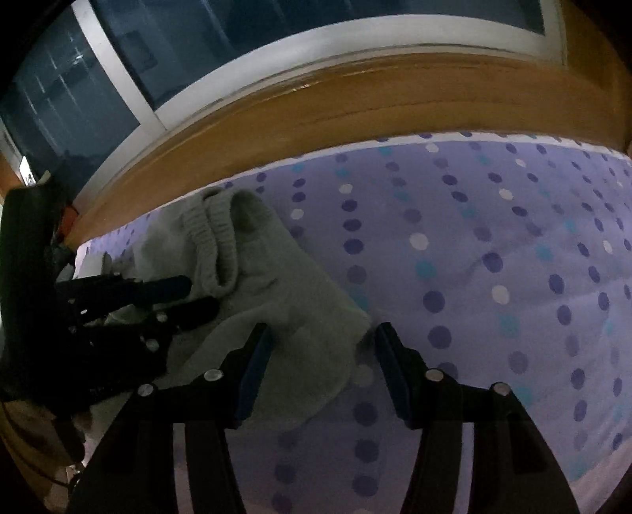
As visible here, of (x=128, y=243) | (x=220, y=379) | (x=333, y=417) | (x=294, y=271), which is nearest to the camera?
(x=220, y=379)

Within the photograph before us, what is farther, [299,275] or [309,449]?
[299,275]

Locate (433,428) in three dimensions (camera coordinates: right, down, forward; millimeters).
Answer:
(32, 44, 50)

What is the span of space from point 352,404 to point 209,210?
5.80 inches

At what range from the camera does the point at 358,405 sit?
103 millimetres

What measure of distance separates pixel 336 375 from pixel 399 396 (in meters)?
0.042

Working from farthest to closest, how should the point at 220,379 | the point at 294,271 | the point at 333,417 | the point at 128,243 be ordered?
the point at 128,243 > the point at 294,271 > the point at 333,417 > the point at 220,379

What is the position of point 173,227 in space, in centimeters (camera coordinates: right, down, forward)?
(-10.3, -3.0, 15.3)

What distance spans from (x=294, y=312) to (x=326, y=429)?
65 millimetres

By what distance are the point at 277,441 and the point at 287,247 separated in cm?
11.4

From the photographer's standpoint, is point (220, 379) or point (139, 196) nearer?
point (220, 379)

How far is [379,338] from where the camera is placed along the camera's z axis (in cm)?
10.5

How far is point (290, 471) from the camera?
0.091 meters

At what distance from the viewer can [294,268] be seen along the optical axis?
0.473 feet

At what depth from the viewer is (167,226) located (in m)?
0.155

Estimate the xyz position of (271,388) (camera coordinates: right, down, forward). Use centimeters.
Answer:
(-2.4, 6.3, 11.6)

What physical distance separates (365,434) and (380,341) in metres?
0.047

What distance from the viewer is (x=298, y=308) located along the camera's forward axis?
13.1cm

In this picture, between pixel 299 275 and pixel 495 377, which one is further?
pixel 299 275

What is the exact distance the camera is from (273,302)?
0.447ft

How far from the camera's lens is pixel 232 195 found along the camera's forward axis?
0.157 m

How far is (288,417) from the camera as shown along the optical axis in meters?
0.107
